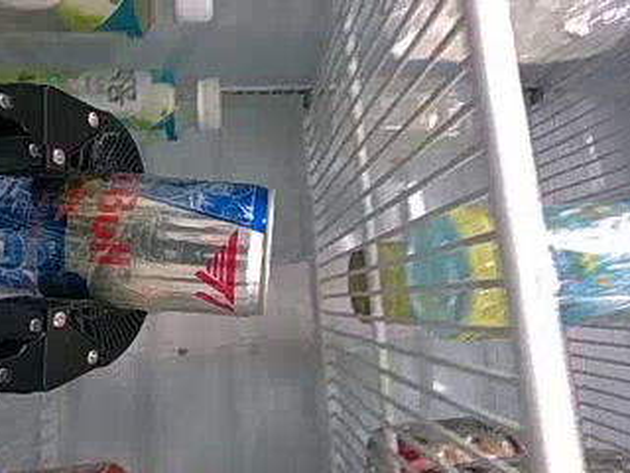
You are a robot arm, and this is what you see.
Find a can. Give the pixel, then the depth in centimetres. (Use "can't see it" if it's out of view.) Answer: (184, 245), 14.8 cm
